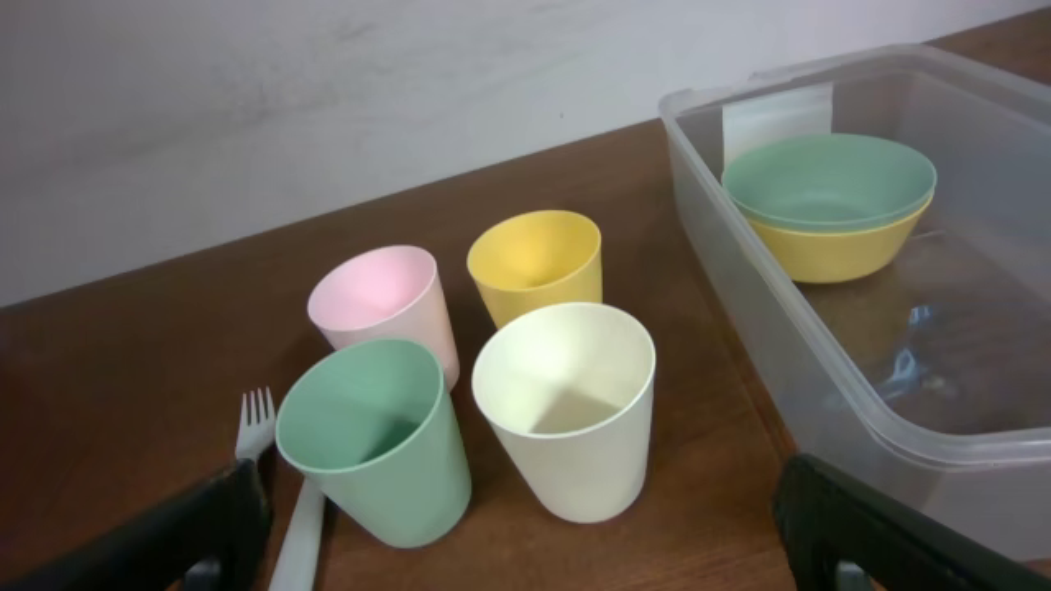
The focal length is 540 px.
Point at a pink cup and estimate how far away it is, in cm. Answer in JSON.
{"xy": [378, 297], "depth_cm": 34.0}
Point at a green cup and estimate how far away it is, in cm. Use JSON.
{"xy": [370, 442], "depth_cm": 29.0}
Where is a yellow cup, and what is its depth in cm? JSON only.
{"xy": [534, 256], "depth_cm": 33.6}
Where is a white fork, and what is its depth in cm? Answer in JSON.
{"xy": [257, 404], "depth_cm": 37.4}
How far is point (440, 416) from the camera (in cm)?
23.0
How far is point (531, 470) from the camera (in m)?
0.225
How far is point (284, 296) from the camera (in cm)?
48.7
